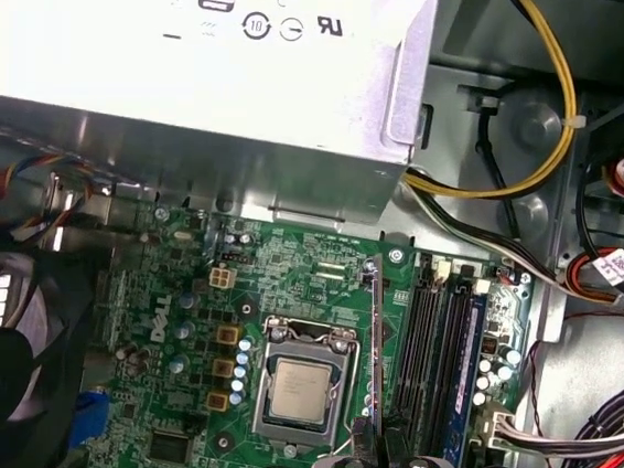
Input: quick q: the silver square processor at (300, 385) or the CPU socket, which is smaller in real life? Format: JSON
Output: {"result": "silver square processor"}
Input: i want the CPU socket at (307, 354) where the silver square processor at (300, 385) is. how far left/right, up/down and forward/back in camera terms? Give it in cm. Use signs: + is right and down and forward. Format: JSON
Output: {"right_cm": -0.4, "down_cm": 1.7, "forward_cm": -0.1}
